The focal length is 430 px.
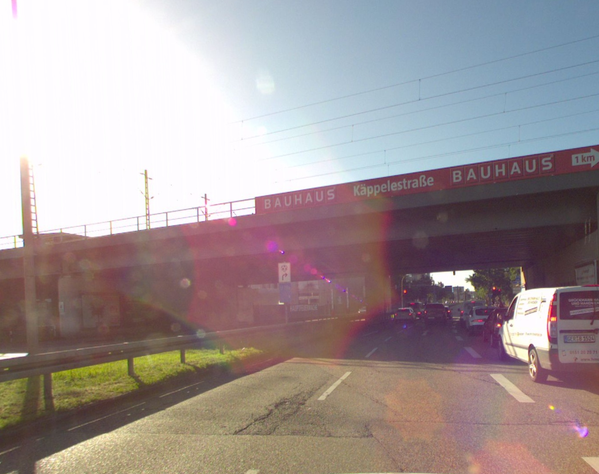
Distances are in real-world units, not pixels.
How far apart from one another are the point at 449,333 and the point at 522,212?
22.4 ft

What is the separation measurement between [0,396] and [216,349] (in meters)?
6.68

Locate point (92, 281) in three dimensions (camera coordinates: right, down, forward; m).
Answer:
(-15.87, 3.69, 36.86)

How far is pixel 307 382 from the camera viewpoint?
798 centimetres

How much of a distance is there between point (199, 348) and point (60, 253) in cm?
2569

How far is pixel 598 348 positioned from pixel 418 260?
28.6 metres

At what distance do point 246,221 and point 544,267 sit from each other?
21.7m

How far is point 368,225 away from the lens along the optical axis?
23917 mm

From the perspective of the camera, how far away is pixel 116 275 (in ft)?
130

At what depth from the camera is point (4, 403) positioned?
21.7 feet

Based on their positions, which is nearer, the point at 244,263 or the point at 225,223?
the point at 225,223

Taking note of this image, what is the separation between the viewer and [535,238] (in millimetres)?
23848

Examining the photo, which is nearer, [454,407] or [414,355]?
[454,407]

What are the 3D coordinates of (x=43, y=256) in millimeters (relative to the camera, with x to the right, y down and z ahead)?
(-19481, 1812, 37623)

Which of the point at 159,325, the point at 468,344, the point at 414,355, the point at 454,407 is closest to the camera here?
the point at 454,407

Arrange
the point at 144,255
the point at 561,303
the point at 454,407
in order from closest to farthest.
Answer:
the point at 454,407
the point at 561,303
the point at 144,255

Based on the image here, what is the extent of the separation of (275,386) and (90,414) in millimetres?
2834

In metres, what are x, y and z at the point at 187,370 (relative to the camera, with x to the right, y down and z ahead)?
(-2.36, 2.82, 9.37)

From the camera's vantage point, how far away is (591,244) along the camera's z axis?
18298 millimetres

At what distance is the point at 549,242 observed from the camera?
25.8 metres

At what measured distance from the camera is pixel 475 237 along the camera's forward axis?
2327 centimetres

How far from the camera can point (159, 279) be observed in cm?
4479

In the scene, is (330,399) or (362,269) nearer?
(330,399)
